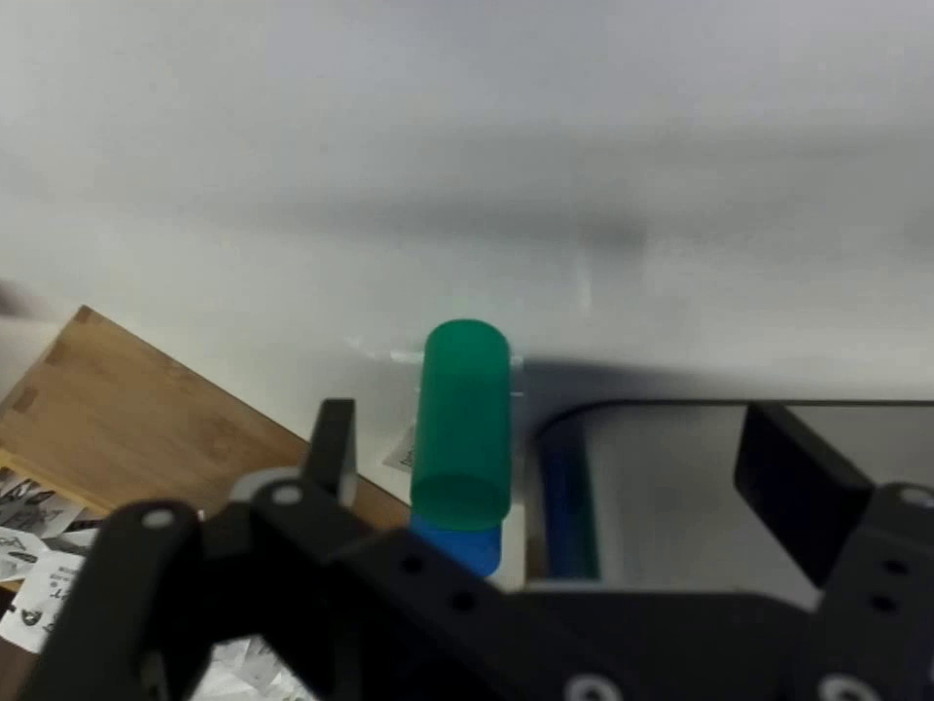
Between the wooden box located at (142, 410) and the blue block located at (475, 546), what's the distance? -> about 11.9 cm
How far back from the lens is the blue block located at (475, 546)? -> about 22.2 cm
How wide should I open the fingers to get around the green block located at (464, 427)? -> about 2.8 cm
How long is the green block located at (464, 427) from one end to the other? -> about 6.6 cm
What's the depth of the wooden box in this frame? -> about 24.0 cm
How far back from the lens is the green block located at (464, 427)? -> about 21.2 cm
